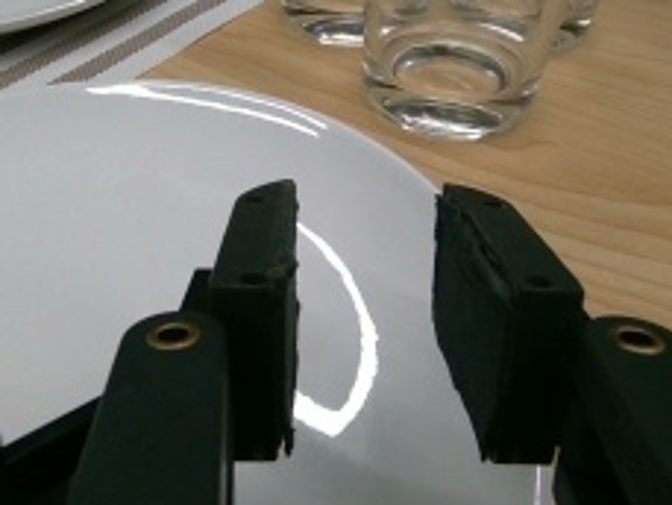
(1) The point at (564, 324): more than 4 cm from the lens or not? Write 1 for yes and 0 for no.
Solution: 1
